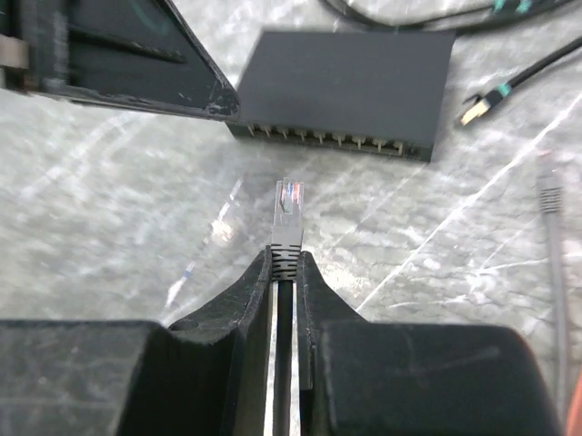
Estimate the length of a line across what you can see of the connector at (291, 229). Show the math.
Physical size ≈ 1.2 cm
Edges: (273, 228), (302, 231)
Size in pixels = sqrt((302 - 273)^2 + (231 - 228)^2) = 29 px
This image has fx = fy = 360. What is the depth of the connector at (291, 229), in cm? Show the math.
Distance = focal length * physical size / size in pixels = 360 * 1.2 / 29 = 14.9 cm
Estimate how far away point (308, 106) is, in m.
0.27
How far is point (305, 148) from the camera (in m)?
0.28
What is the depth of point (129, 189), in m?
0.31
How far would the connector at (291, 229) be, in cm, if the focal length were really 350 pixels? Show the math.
Distance = focal length * physical size / size in pixels = 350 * 1.2 / 29 = 14.5 cm
